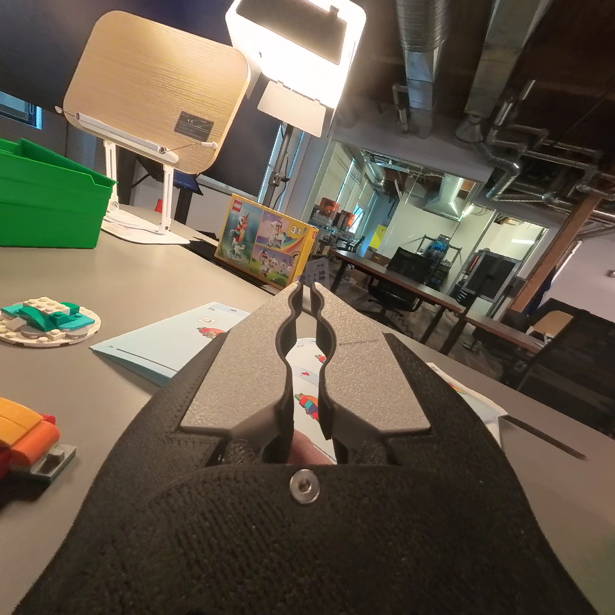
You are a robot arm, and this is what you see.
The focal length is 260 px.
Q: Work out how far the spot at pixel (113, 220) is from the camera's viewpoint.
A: The camera's distance to the spot at pixel (113, 220) comes out to 523 millimetres.
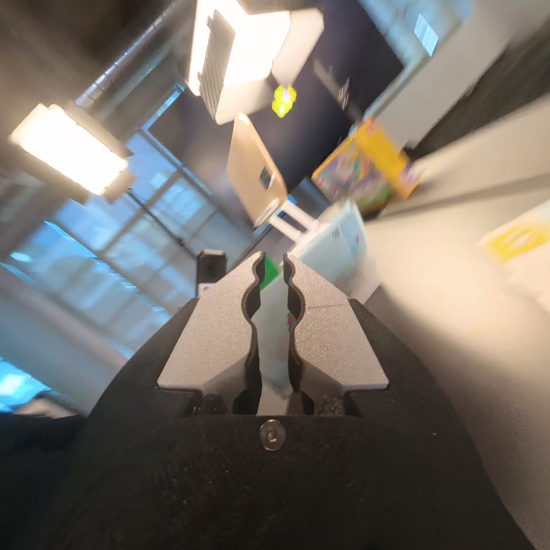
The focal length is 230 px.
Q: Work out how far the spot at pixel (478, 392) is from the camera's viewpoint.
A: The camera's distance to the spot at pixel (478, 392) comes out to 132 millimetres.
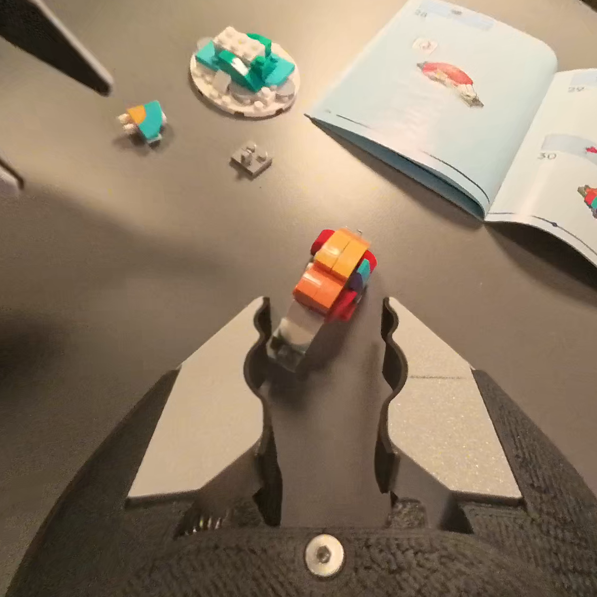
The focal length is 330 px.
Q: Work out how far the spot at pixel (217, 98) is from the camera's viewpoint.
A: The camera's distance to the spot at pixel (217, 98) comes out to 205 millimetres.
